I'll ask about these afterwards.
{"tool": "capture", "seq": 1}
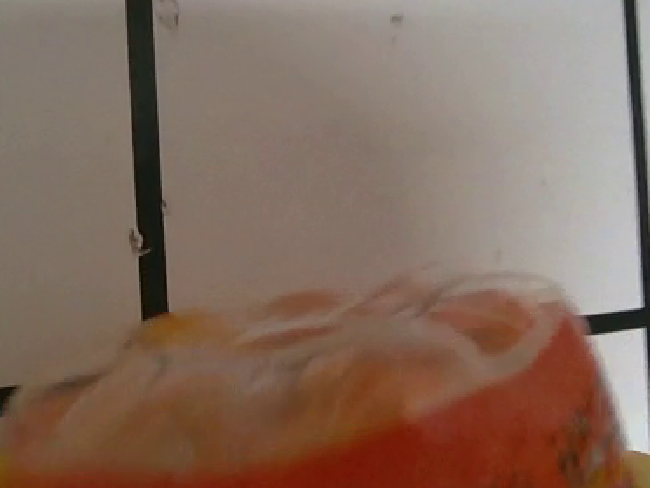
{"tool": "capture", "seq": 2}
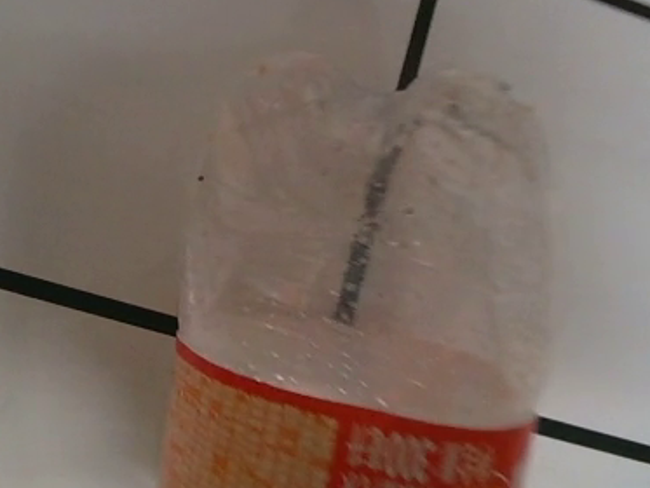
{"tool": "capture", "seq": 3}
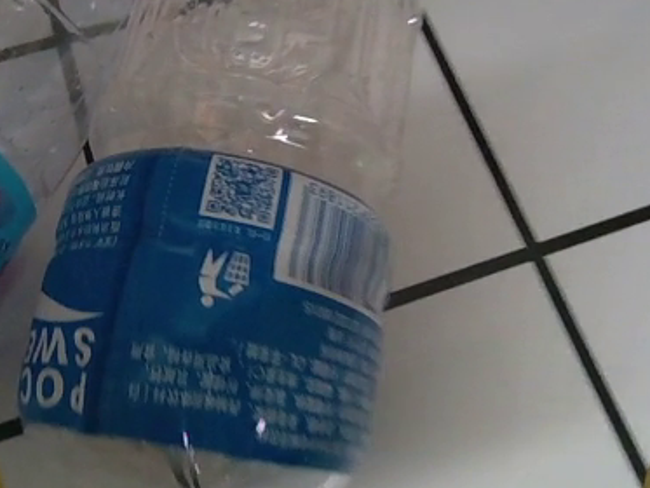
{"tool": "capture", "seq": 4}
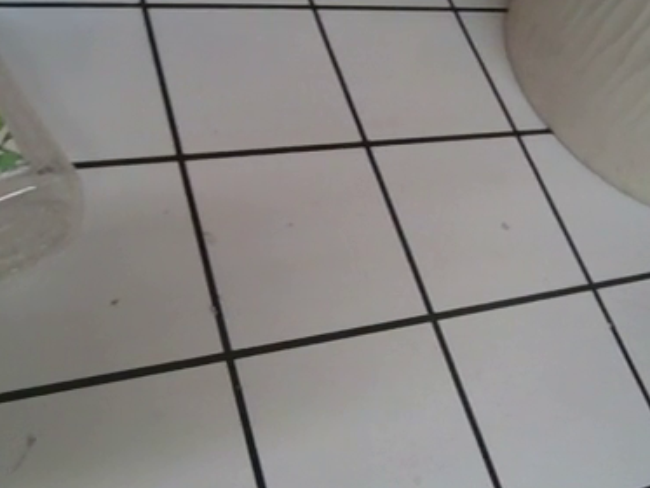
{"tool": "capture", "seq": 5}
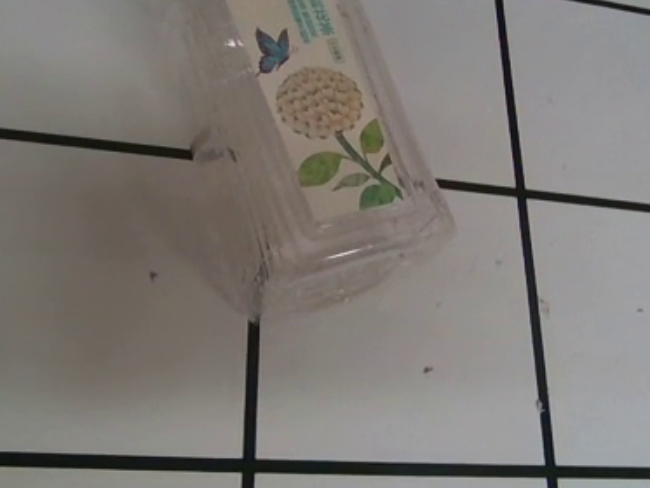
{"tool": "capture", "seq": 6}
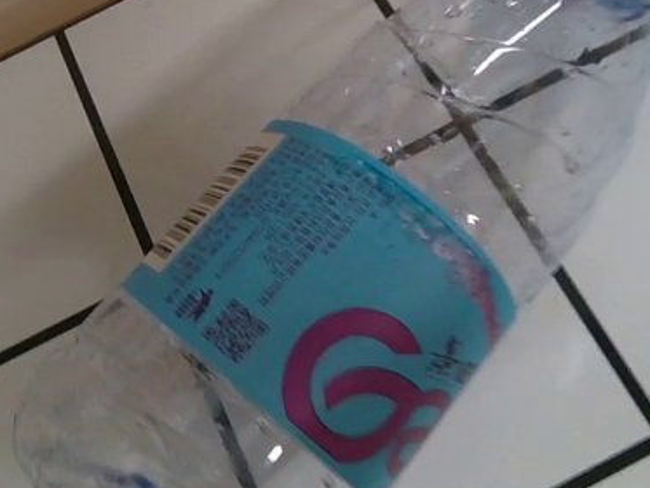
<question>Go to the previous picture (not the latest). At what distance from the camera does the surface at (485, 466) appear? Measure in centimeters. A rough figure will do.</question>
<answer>around 22 centimetres</answer>
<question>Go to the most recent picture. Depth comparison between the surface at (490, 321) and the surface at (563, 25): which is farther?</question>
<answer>the surface at (563, 25)</answer>
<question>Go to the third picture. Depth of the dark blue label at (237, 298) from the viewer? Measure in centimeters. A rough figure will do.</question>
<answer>around 10 centimetres</answer>
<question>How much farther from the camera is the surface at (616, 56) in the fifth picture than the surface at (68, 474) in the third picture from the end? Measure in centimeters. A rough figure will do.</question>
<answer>5 centimetres</answer>
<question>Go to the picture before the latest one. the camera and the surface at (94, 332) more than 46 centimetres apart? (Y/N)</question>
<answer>N</answer>
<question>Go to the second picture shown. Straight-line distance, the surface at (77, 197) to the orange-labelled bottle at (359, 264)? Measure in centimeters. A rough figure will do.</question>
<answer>around 7 centimetres</answer>
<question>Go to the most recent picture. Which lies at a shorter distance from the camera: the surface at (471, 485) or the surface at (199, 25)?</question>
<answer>the surface at (471, 485)</answer>
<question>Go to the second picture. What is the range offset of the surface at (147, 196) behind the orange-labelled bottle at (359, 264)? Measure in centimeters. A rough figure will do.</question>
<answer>around 4 centimetres</answer>
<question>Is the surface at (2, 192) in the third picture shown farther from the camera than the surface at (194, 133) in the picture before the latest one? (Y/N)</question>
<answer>N</answer>
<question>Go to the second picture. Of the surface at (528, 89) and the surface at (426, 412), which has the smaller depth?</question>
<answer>the surface at (426, 412)</answer>
